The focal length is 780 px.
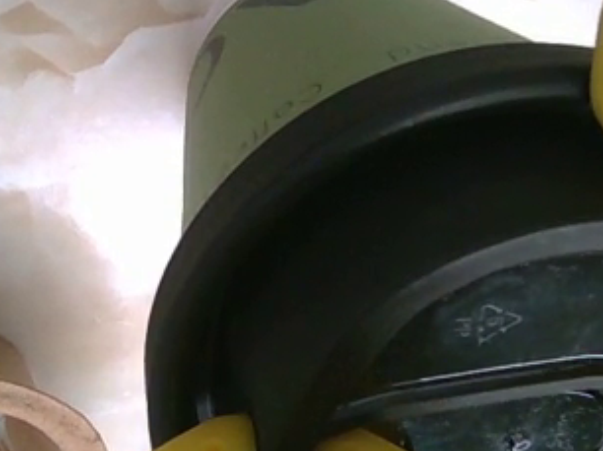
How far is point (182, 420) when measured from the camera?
0.097 metres

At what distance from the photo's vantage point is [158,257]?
0.693 ft

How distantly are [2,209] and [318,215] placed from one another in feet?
0.445

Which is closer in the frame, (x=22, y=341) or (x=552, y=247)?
(x=552, y=247)

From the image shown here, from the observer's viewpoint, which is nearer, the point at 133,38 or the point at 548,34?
the point at 133,38

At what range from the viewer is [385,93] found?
8.0 cm

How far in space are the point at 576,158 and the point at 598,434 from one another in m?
0.044

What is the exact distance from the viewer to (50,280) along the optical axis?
0.683 ft

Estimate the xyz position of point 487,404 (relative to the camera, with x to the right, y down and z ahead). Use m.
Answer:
(0.023, 0.022, 0.099)

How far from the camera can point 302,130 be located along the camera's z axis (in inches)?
3.19

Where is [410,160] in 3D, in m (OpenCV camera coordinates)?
(0.011, -0.007, 0.081)

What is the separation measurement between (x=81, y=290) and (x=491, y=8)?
131 mm

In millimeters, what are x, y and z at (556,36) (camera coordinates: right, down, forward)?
(66, -49, 200)

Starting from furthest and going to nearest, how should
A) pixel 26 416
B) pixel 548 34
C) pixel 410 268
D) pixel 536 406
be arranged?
pixel 548 34
pixel 26 416
pixel 536 406
pixel 410 268

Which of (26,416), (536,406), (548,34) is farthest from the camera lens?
(548,34)

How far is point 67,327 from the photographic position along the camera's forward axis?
21.7 cm

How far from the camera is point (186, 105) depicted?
172 mm

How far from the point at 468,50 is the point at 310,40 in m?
0.038

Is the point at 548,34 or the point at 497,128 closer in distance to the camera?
the point at 497,128

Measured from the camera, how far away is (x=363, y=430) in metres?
0.089

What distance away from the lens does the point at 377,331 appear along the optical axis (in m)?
0.075

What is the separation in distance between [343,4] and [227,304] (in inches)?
2.41

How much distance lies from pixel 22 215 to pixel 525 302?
147 mm
